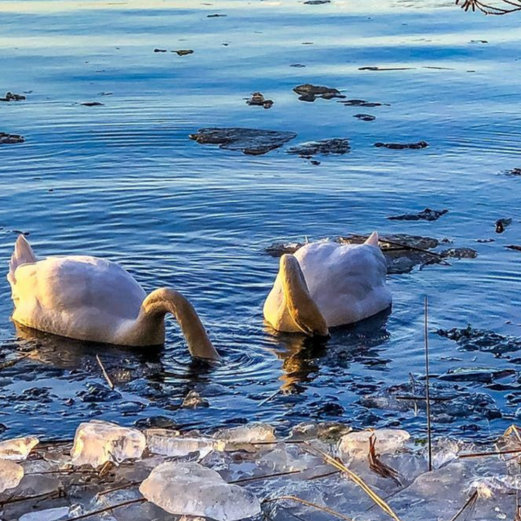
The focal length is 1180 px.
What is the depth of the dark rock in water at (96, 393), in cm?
778.1
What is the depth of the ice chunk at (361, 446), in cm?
539.5
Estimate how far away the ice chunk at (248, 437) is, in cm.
584.8
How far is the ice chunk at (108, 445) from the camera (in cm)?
528.1
